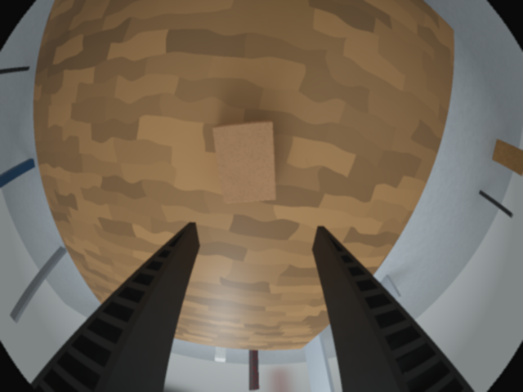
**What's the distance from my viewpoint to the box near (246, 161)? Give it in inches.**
7 inches from the camera.

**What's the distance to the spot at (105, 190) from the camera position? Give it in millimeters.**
That's 206 millimeters.

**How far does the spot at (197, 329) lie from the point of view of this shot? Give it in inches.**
Looks like 16 inches.

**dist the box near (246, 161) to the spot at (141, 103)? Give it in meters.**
Looks like 0.14 meters.

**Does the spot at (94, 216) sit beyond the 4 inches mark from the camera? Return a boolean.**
true

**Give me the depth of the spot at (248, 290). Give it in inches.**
Its depth is about 12 inches.

